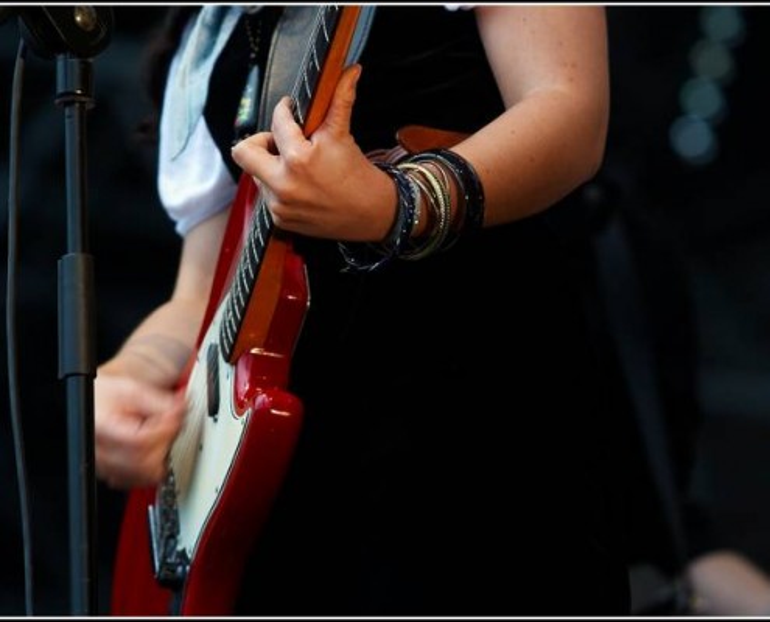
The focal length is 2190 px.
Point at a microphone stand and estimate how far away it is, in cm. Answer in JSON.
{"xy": [73, 268], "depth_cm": 156.5}
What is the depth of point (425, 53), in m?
1.668
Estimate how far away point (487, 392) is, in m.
1.620
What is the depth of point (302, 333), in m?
1.655
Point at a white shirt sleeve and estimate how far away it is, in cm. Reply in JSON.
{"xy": [192, 176], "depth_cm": 196.9}
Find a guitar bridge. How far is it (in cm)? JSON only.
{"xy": [167, 538], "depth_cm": 181.9}
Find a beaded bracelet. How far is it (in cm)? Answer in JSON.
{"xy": [395, 232], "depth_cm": 151.0}
